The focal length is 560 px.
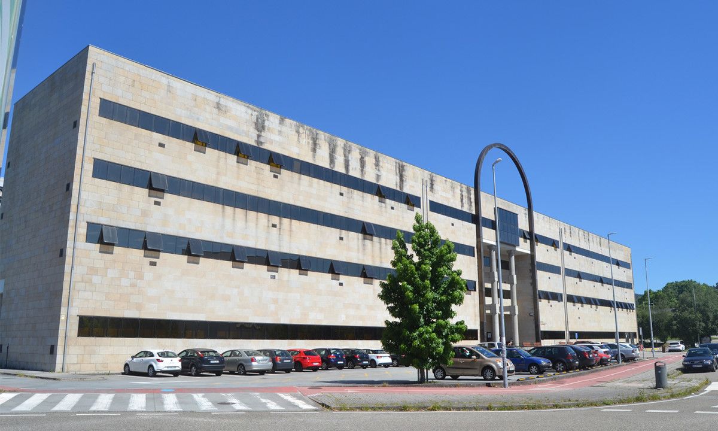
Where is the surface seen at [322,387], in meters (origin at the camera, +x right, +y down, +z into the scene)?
(-1.52, 7.22, 23.72)

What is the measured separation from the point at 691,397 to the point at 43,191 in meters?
36.6

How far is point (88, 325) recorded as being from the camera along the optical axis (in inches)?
1280

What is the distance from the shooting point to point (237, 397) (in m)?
19.5

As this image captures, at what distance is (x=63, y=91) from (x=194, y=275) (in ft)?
47.7

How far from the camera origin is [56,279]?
3250 centimetres

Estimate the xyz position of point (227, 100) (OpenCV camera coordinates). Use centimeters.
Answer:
(-986, -856, 4222)

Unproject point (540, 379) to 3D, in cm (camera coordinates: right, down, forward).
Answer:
(902, 815, 2805)

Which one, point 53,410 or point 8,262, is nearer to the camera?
point 53,410

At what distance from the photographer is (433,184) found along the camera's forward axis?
196 feet

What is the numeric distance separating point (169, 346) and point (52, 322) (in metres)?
7.13

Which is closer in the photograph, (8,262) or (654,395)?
(654,395)

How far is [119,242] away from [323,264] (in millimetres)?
17217

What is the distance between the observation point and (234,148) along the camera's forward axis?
41906 millimetres

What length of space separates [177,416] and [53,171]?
26258 millimetres

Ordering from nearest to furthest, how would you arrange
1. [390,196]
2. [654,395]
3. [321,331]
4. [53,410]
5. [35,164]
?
[53,410], [654,395], [35,164], [321,331], [390,196]

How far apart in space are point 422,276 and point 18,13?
23736 millimetres

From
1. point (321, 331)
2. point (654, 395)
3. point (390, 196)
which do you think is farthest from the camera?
point (390, 196)

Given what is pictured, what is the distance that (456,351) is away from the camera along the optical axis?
1148 inches

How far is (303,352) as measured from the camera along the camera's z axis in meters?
37.6

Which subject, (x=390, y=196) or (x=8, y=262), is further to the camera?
(x=390, y=196)

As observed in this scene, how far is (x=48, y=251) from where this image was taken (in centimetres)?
3400

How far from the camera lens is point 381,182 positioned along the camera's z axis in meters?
53.8
